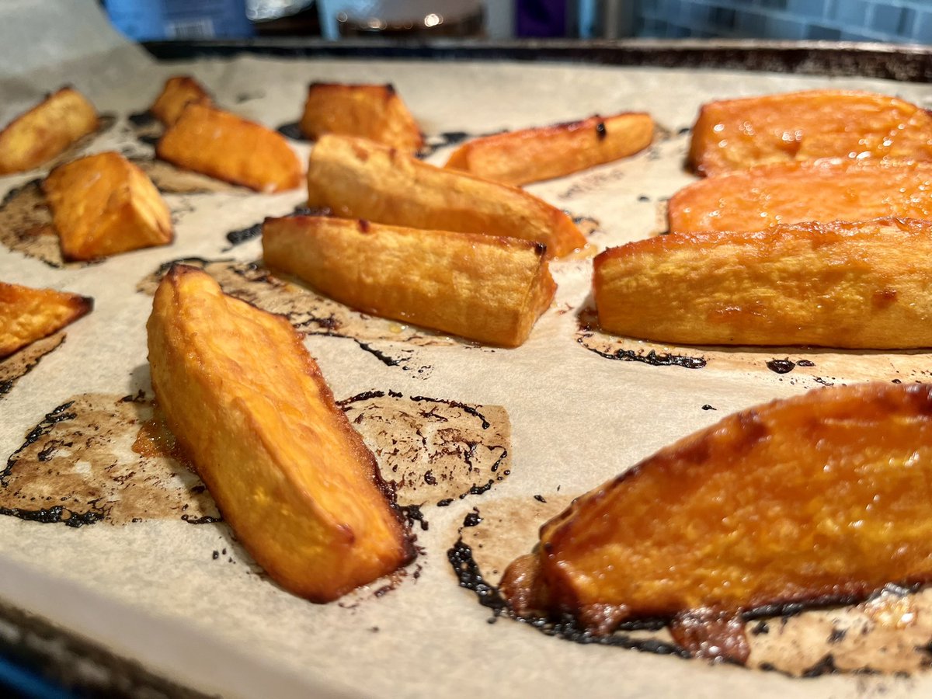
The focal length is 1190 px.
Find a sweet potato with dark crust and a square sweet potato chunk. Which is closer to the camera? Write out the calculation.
Sweet potato with dark crust: pixel (270, 439), depth ≈ 20.4 cm
Square sweet potato chunk: pixel (106, 206), depth ≈ 30.5 cm
Depths: 20.4 < 30.5
Closer: sweet potato with dark crust
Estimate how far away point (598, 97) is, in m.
0.381
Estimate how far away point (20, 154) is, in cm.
36.5
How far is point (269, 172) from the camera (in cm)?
34.0
